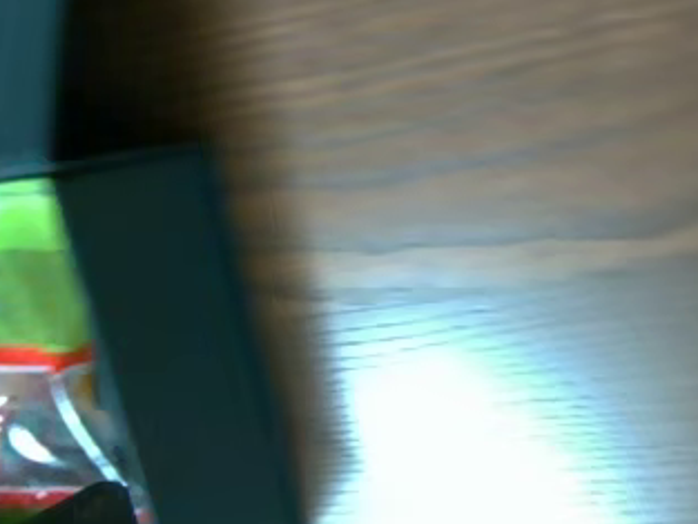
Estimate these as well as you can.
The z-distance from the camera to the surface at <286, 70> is 27.2 centimeters.
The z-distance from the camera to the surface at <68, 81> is 30.7 centimeters.
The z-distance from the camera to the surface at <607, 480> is 26.8 centimeters.
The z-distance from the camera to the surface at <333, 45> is 26.3 centimeters.
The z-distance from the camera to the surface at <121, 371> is 23.7 centimeters.
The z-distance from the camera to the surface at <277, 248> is 29.3 centimeters.
